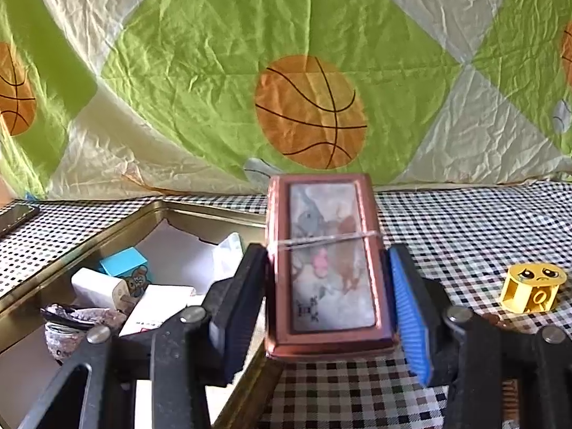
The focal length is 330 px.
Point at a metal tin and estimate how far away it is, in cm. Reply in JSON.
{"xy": [286, 340], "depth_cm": 9.2}
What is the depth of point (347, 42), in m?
0.42
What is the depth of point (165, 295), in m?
0.21
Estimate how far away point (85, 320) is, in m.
0.16
